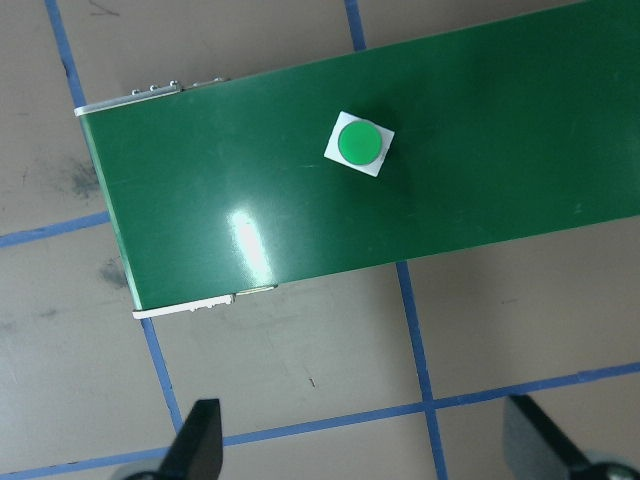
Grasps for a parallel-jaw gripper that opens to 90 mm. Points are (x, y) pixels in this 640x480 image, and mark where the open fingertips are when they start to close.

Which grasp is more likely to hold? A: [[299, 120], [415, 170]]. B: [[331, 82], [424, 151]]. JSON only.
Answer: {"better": "A", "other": "slips"}

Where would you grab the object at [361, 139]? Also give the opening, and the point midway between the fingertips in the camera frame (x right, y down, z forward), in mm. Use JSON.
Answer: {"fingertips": [[309, 116], [409, 168]], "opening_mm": 78, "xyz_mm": [23, -65, 321]}

